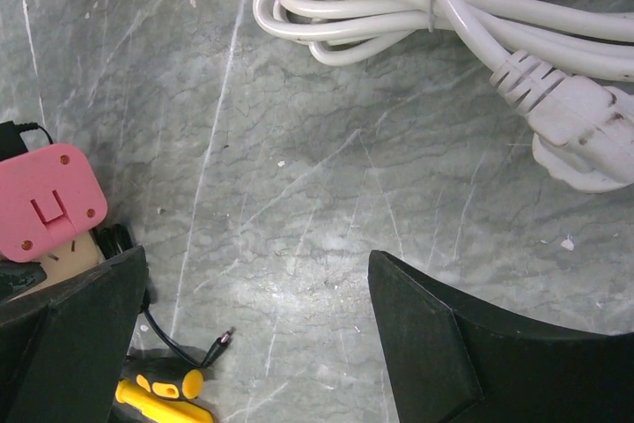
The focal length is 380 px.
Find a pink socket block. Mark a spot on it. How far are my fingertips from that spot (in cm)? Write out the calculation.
Where the fingertips would meet: pixel (258, 257), depth ≈ 14.9 cm
Pink socket block: pixel (33, 197), depth ≈ 21.8 cm
Forward = object depth − fingertip depth = 21.8 − 14.9 = 6.9 cm
Right of the fingertips ≈ -13.2 cm
Down from the fingertips ≈ -2.5 cm
Straight-line distance = √(forward² + right² + down²) = √(6.9² + (-13.2)² + (-2.5)²) = 15.1 cm
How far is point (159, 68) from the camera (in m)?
0.240
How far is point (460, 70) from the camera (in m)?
0.163
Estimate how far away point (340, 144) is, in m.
0.193
